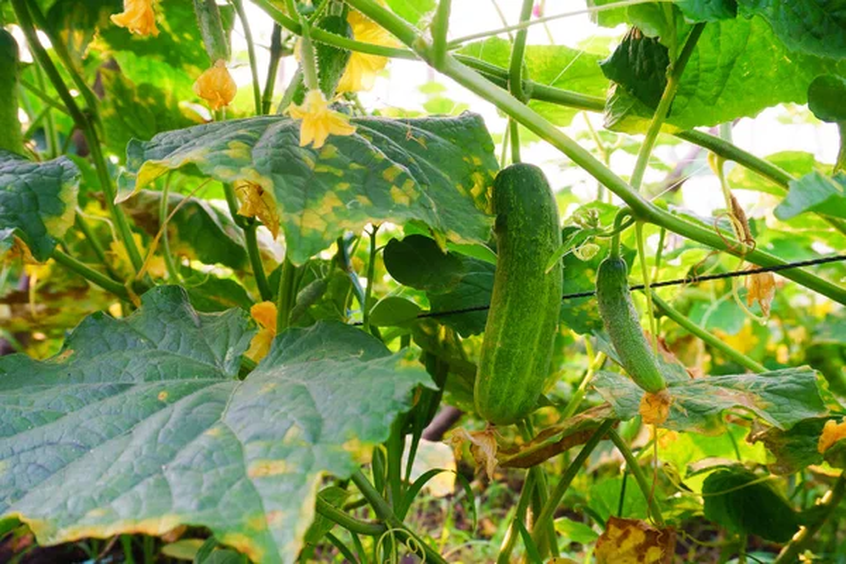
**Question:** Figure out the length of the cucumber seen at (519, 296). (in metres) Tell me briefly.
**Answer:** Approximately 0.146 m.

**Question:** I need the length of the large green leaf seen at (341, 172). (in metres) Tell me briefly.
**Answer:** close to 0.188 m

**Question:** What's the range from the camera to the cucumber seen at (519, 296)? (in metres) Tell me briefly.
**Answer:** 0.644 m from the camera.

